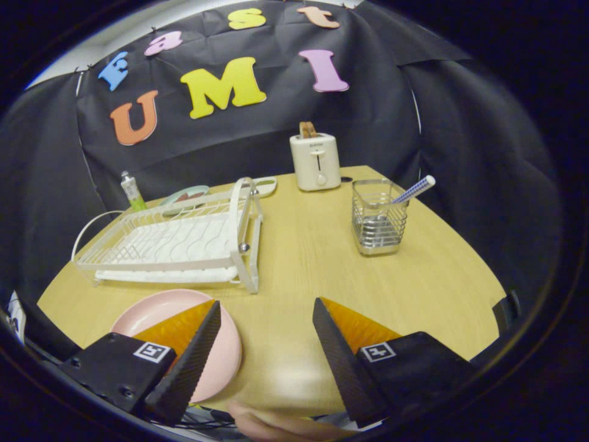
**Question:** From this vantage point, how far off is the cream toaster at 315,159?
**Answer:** Roughly 487mm

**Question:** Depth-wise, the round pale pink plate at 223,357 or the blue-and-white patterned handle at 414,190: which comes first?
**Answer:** The round pale pink plate

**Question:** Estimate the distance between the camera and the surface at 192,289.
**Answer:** Roughly 256mm

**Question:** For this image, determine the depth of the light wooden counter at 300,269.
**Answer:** Roughly 279mm

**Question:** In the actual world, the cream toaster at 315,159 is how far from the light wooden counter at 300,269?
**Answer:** Roughly 336mm

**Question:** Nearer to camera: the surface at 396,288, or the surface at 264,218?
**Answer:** The surface at 396,288

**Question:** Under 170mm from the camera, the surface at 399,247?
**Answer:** No

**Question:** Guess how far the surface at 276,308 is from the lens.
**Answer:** Roughly 217mm

